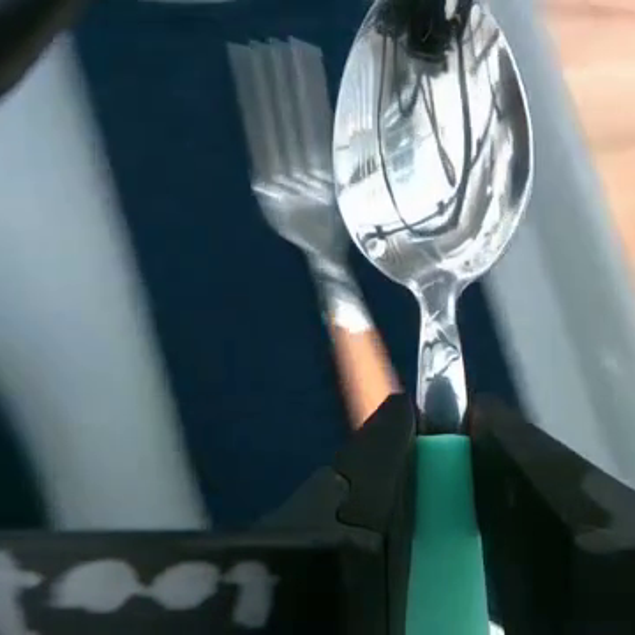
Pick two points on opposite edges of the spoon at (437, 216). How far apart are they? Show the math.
True size ~ 3.5 cm
Edges: (343, 216), (521, 216)
Apparent size = 521 - 343 = 178 px
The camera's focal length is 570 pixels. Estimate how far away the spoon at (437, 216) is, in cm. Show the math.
Depth = focal length * true size / apparent size = 570 * 3.5 / 178 = 11.2 cm
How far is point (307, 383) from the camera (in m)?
0.187
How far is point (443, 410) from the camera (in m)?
0.101
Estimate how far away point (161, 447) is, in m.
0.172
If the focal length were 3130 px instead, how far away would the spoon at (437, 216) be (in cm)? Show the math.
Depth = focal length * true size / apparent size = 3130 * 3.5 / 178 = 61.5 cm
